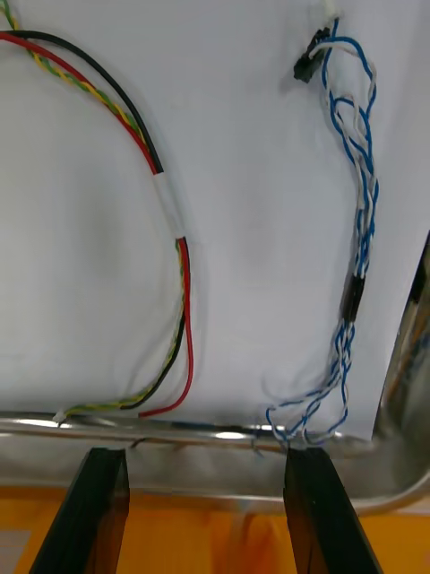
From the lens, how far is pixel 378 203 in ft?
0.426

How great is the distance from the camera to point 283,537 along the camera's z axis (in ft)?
0.603

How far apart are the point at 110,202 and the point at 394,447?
160 mm

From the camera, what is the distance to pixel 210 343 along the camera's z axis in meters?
0.153

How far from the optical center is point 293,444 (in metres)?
0.166

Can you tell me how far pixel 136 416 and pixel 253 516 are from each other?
3.74 inches

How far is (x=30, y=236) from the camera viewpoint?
13.5 cm

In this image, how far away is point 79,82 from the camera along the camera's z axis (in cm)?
11.4

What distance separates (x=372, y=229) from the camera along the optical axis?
13.3cm

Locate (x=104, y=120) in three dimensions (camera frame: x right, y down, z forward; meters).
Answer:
(-0.035, -0.056, 0.119)

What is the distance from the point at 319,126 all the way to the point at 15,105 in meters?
0.103

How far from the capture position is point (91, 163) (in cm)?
12.5

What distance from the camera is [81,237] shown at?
0.135 meters

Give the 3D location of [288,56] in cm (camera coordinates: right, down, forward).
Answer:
(2.6, -7.3, 11.2)

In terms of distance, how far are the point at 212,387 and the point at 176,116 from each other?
4.46 inches

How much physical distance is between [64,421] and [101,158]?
4.77 inches

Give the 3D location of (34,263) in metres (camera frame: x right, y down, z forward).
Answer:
(-0.069, -0.009, 0.140)

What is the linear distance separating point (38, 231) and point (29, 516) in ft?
0.490

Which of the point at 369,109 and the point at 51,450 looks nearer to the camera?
the point at 369,109

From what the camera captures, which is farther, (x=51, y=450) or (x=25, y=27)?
(x=51, y=450)
